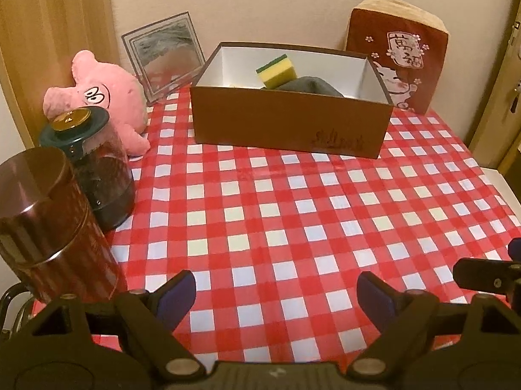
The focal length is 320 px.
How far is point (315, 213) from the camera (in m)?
0.471
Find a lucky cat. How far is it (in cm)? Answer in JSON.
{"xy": [399, 56], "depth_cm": 62.7}
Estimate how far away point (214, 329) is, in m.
0.333
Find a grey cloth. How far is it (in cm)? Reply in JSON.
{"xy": [312, 86], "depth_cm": 61.3}
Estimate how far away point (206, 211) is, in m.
0.462
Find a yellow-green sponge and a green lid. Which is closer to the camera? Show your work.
Yellow-green sponge: at (276, 71), depth ≈ 59.5 cm
Green lid: at (96, 124), depth ≈ 34.5 cm
Comparison: 34.5 < 59.5
Answer: green lid
